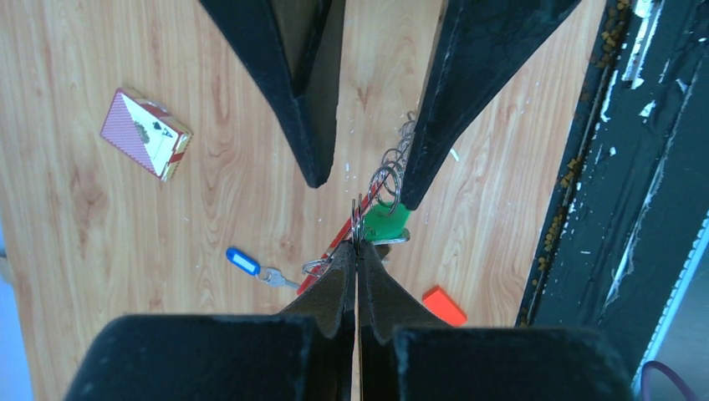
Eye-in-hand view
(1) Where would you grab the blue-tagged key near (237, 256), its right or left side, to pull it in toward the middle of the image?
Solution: right
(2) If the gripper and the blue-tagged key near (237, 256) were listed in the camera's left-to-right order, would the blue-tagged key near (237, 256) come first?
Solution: yes
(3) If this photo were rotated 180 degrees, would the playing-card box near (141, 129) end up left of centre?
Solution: no
